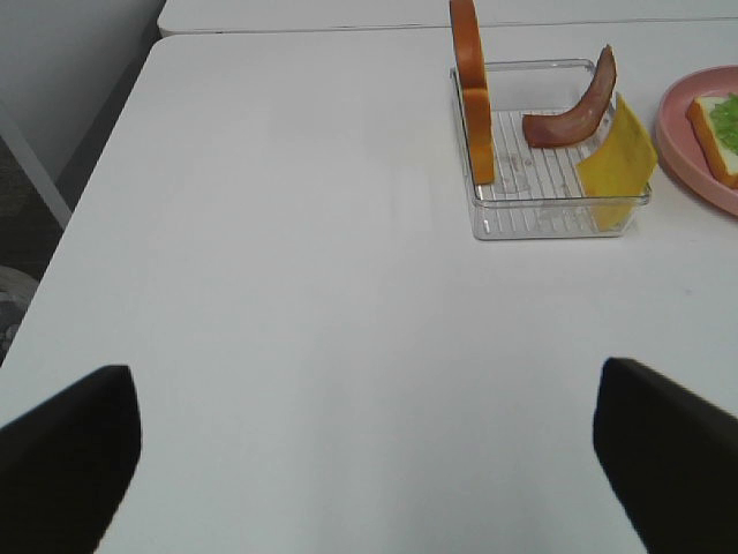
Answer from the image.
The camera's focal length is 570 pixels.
**What's the depth to the point at (654,95), in mm?**
590 millimeters

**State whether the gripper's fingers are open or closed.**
Open, wide apart

**How much distance separates the camera from the bread slice near (472,94), in mm?**
443 millimeters

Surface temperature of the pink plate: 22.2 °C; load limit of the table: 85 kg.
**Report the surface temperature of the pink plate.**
The pink plate's surface temperature is 22.2 °C.

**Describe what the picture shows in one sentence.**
A mostly bare white tabletop holds a clear-sided rack with a long orange-brown piece, a brown sausage-like item and a yellow piece in it, next to a pink plate with bread topped with something green, while two dark gripper fingertips show at the lower left and right.

